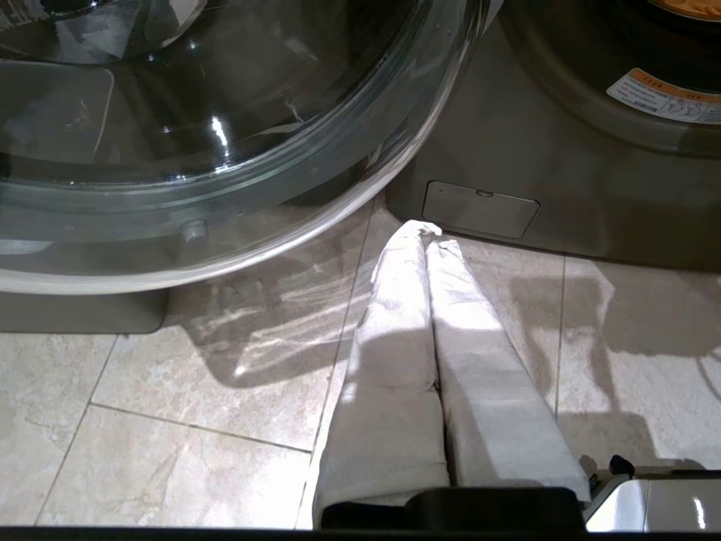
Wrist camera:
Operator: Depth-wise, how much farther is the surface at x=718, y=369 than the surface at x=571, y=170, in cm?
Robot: 10.6
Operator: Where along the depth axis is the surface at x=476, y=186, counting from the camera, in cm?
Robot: 68.5
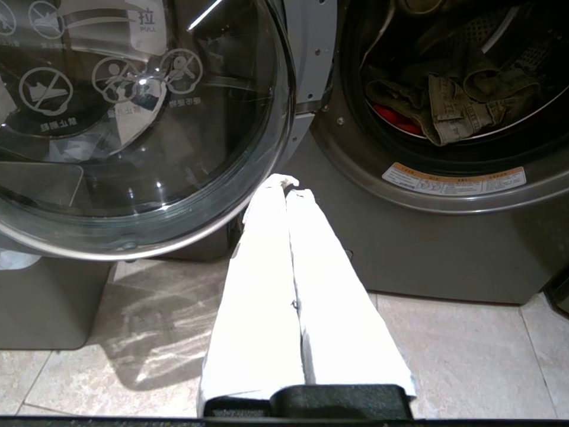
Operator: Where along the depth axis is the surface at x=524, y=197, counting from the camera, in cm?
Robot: 71.7
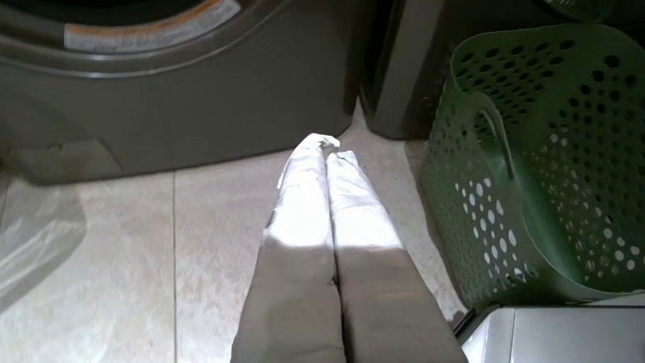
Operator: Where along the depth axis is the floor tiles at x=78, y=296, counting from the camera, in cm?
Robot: 72.1
